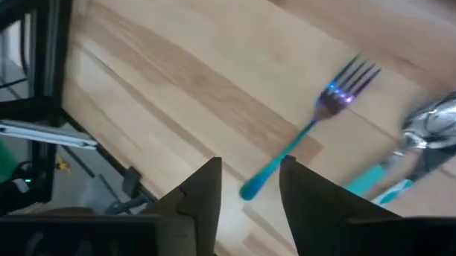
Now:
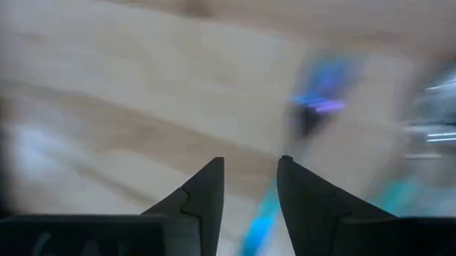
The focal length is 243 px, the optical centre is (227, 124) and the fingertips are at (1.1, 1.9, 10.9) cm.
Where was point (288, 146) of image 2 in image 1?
[309, 120]
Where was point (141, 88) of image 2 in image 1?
[207, 43]
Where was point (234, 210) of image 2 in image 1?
[250, 155]
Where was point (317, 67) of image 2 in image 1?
[350, 68]
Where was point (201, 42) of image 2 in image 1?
[268, 22]
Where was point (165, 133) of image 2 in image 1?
[215, 83]
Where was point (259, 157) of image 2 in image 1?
[283, 122]
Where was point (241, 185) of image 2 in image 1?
[263, 140]
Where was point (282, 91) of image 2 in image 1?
[317, 80]
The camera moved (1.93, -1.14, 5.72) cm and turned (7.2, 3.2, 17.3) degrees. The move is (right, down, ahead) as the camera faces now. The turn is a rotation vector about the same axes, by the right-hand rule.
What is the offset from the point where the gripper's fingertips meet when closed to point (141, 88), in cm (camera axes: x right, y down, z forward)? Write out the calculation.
Same point in image 1: (207, 43)
Lens distortion: small
With the camera's turn undone = (207, 43) rotated by (-7.2, -3.2, -17.3) degrees = (176, 86)
Disparity in x = 176 − 141 = 35 px
Pixels from centre = 176 − 227 = -51 px
Depth = (focal length × move right − pixels from centre × move ahead) ÷ disparity = (243 × 1.93 − (-51) × 5.72) ÷ 35 = (468.99 − (-291.72)) ÷ 35 = 760.71 ÷ 35 = 21.7 cm
Right of the camera = (x − centre x) × depth ÷ focal length = (141 − 227) × 21.7 ÷ 243 = -7.7 cm
Down from the camera = (y − centre y) × depth ÷ focal length = (88 − 124) × 21.7 ÷ 243 = -3.2 cm
From the fingertips = (right, down, depth) − fingertips = (-7.7, -3.2, 21.7) − (1.1, 1.9, 10.9) = (-8.8, -5.1, 10.8) cm
Would the fingertips close on that exact spot? no
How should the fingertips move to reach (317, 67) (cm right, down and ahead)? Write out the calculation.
Same point in image 1: (350, 68)
Lens distortion: small
With the camera's turn undone = (350, 68) rotated by (-7.2, -3.2, -17.3) degrees = (314, 70)
Disparity in x = 314 − 317 = -3 px, too small to triangulate
Estimated depth ≈ 15.6 cm
Right of the camera = (x − centre x) × depth ÷ focal length = (317 − 227) × 15.6 ÷ 243 = 5.8 cm
Down from the camera = (y − centre y) × depth ÷ focal length = (67 − 124) × 15.6 ÷ 243 = -3.7 cm
From the fingertips = (right, down, depth) − fingertips = (5.8, -3.7, 15.6) − (1.1, 1.9, 10.9) = (4.7, -5.6, 4.7) cm
Would the fingertips close on that exact spot? no
